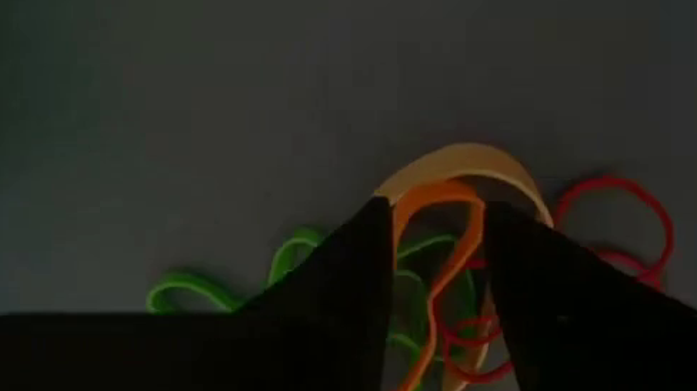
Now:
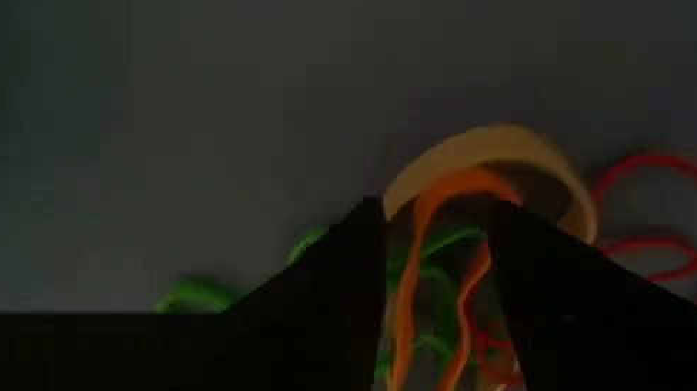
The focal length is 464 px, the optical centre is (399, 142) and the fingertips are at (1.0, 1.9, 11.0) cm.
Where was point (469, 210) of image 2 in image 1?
[439, 219]
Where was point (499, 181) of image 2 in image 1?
[470, 194]
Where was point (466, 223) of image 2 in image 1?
[438, 230]
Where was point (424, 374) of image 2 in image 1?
[394, 370]
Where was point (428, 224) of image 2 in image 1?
[403, 230]
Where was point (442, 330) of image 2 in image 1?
[412, 329]
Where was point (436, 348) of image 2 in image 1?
[406, 346]
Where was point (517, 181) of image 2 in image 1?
[482, 197]
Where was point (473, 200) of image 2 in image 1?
[445, 210]
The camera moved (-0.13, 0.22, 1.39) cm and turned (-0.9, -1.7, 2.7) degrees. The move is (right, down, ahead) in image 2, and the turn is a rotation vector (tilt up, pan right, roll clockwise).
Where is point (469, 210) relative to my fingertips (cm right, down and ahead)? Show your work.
In image 1: (439, 219)
Lens distortion: small
Corrected for the turn = (439, 219) rotated by (0.9, 1.7, -2.7) degrees = (456, 209)
Shift in x = 456 - 469 = -13 px
Pixels from centre = 456 - 399 = 57 px
Depth = (focal length * move right - pixels from centre * move ahead) / shift = (464 * (-0.13) - 57 * 1.39) / (-13) = (-60.32 - 79.23) / (-13) = -139.55 / (-13) = 10.7 cm
Right of the camera = (x - centre x) * depth / focal length = (469 - 399) * 10.7 / 464 = 1.6 cm
Down from the camera = (y - centre y) * depth / focal length = (210 - 142) * 10.7 / 464 = 1.6 cm
Offset = (right, down, depth) - fingertips = (1.6, 1.6, 10.7) - (1.0, 1.9, 11.0) = (0.6, -0.3, -0.3) cm
Between the fingers? yes
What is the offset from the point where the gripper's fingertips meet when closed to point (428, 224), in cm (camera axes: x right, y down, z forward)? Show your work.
In image 1: (403, 230)
Lens distortion: small
Corrected for the turn = (403, 230) rotated by (0.9, 1.7, -2.7) degrees = (421, 222)
Shift in x = 421 - 428 = -7 px, too small to triangulate
Depth ~ 11.4 cm
Right of the camera = (x - centre x) * depth / focal length = (428 - 399) * 11.4 / 464 = 0.7 cm
Down from the camera = (y - centre y) * depth / focal length = (224 - 142) * 11.4 / 464 = 2.0 cm
Offset = (right, down, depth) - fingertips = (0.7, 2.0, 11.4) - (1.0, 1.9, 11.0) = (-0.3, 0.1, 0.4) cm
Between the fingers? yes
